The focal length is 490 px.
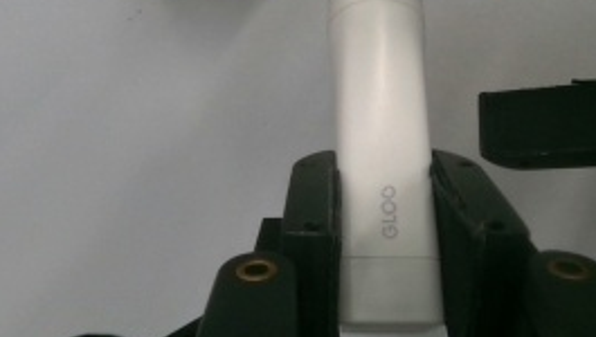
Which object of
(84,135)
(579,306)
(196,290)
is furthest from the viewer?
(84,135)

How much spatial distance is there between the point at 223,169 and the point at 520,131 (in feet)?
0.43

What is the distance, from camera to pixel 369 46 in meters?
0.09

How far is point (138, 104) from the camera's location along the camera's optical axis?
23.4cm

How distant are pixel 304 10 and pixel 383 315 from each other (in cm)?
20.1

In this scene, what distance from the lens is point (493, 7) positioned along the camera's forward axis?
245 millimetres

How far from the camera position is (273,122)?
228mm

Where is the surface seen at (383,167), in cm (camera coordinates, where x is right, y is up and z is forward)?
(1.5, 0.0, 8.4)

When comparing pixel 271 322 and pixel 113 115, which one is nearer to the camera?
pixel 271 322

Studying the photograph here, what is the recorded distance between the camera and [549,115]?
127 millimetres

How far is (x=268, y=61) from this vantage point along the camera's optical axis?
0.24m

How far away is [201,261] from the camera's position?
0.682ft

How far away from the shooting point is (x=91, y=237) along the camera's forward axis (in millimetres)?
213

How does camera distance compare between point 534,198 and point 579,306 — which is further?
point 534,198

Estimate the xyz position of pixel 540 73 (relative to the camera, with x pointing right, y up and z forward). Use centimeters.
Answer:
(11.9, 4.7, 23.1)

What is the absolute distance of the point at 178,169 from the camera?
222 millimetres

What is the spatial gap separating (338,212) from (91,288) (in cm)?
16.0

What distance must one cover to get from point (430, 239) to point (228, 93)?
169 mm

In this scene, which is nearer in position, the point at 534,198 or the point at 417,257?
the point at 417,257

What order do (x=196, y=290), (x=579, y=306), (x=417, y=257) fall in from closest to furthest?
(x=579, y=306)
(x=417, y=257)
(x=196, y=290)

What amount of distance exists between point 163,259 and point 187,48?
0.10 metres

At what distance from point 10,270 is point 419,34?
0.642 ft

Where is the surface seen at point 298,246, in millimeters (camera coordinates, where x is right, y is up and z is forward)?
(0, -11, 72)
